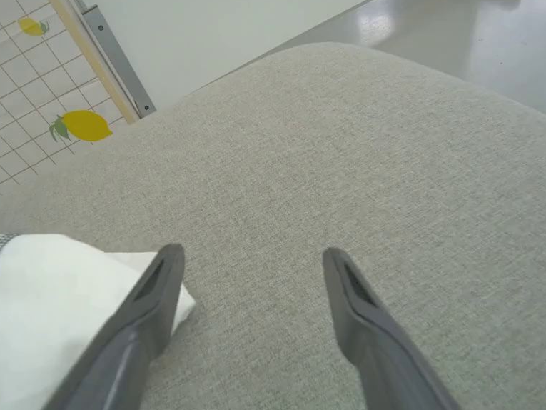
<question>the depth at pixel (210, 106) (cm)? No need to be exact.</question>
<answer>33</answer>
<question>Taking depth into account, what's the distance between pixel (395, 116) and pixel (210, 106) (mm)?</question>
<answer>163</answer>
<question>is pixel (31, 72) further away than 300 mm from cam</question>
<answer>yes</answer>
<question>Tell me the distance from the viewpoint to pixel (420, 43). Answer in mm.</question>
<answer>1002</answer>
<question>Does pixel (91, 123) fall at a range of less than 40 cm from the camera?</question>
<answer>no</answer>
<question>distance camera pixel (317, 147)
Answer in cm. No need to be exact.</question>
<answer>25</answer>
